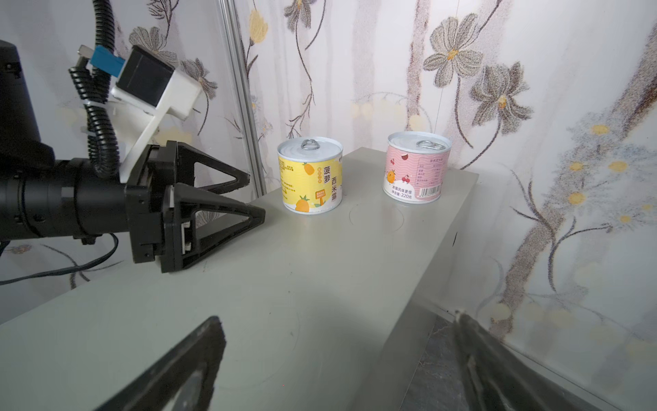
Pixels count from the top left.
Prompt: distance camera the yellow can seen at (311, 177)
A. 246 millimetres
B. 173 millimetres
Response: A. 246 millimetres

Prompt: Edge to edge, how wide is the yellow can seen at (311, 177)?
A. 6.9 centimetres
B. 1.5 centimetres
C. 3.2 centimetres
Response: A. 6.9 centimetres

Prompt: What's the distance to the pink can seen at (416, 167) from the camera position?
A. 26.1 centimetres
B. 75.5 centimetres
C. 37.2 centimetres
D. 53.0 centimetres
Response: A. 26.1 centimetres

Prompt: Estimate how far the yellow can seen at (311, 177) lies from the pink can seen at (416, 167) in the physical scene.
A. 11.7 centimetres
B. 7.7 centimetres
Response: A. 11.7 centimetres

